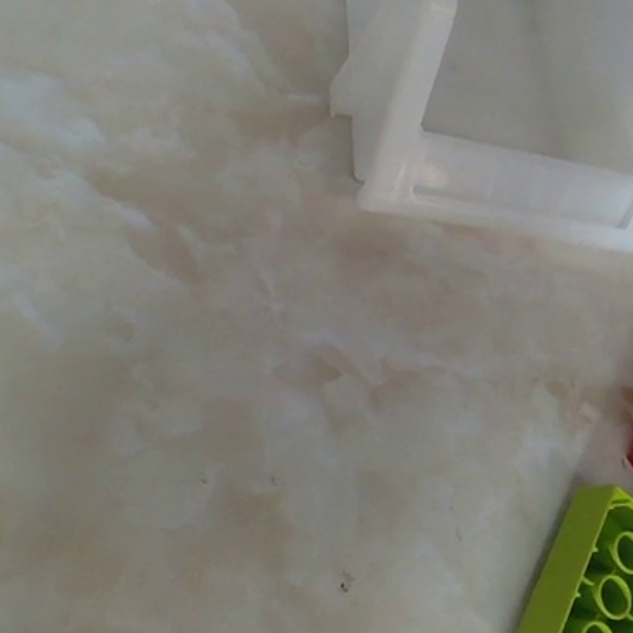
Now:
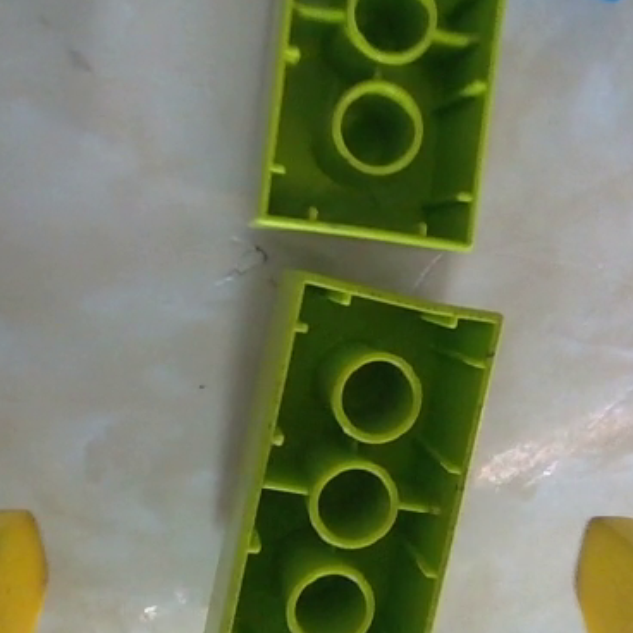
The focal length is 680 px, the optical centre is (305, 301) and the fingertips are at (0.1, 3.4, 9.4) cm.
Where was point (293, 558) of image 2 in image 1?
out of view
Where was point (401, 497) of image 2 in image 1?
out of view
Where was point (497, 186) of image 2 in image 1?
out of view
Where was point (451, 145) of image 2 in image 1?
out of view
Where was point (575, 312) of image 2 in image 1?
out of view
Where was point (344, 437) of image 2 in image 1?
out of view
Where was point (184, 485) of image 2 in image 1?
out of view
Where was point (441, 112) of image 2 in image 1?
out of view
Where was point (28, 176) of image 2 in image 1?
[418, 576]
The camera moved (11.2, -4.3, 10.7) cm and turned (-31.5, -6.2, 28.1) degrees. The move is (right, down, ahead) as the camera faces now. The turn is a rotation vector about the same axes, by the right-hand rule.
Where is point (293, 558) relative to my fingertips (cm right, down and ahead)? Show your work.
In image 1: out of view, so can't triangulate
Depth ≈ 10.5 cm
Right of the camera = (x - centre x) × depth / focal length = (293 - 305) × 10.5 / 680 = -0.2 cm
Down from the camera = (y - centre y) × depth / focal length = (558 - 301) × 10.5 / 680 = 4.0 cm
From the fingertips = (right, down, depth) - fingertips = (-0.2, 4.0, 10.5) - (0.1, 3.4, 9.4) = (-0.3, 0.6, 1.1) cm
Between the fingers? maybe
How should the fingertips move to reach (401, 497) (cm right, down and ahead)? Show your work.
In image 1: out of view, so can't triangulate
Depth ≈ 10.7 cm
Right of the camera = (x - centre x) × depth / focal length = (401 - 305) × 10.7 / 680 = 1.5 cm
Down from the camera = (y - centre y) × depth / focal length = (497 - 301) × 10.7 / 680 = 3.1 cm
From the fingertips = (right, down, depth) - fingertips = (1.5, 3.1, 10.7) - (0.1, 3.4, 9.4) = (1.4, -0.3, 1.3) cm
Between the fingers? maybe
